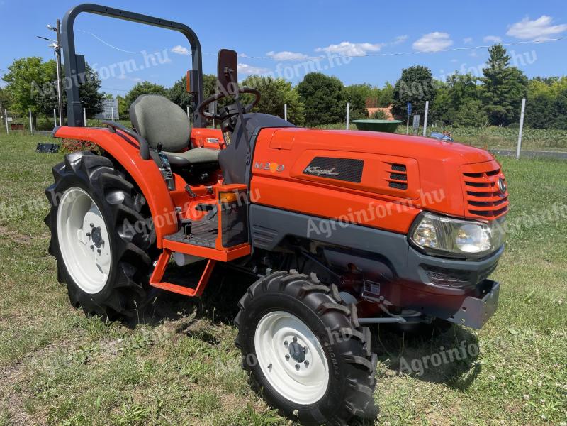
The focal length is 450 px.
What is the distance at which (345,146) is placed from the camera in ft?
7.95

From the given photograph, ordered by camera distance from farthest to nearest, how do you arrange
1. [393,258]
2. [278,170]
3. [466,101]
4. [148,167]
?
[466,101], [148,167], [278,170], [393,258]

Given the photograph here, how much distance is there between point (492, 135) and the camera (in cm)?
1667

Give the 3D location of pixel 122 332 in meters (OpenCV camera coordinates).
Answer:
(-1.19, 0.88, 3.30)

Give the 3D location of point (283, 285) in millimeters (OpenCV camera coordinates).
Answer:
(2, 382, 2348)

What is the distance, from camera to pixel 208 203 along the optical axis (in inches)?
133

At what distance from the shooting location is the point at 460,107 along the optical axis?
64.8 ft

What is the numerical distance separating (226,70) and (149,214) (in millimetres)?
1187

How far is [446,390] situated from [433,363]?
0.30 m

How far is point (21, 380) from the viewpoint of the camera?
2.71 m

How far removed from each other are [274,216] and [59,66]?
2559 cm

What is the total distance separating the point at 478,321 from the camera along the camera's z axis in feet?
7.45

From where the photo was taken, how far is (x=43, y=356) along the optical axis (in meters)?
2.97

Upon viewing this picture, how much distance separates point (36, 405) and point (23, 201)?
566cm

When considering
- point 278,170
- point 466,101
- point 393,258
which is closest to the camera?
point 393,258

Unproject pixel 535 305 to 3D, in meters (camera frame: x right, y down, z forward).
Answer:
(2.08, 0.76, 3.68)

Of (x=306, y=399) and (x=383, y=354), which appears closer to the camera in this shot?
(x=306, y=399)

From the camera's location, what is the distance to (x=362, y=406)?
216 centimetres

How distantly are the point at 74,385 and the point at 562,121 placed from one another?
16832mm

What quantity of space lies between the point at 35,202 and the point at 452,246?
6918mm

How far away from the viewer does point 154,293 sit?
10.7 feet

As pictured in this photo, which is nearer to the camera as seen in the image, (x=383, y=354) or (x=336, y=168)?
(x=336, y=168)

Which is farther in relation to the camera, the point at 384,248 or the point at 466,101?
the point at 466,101
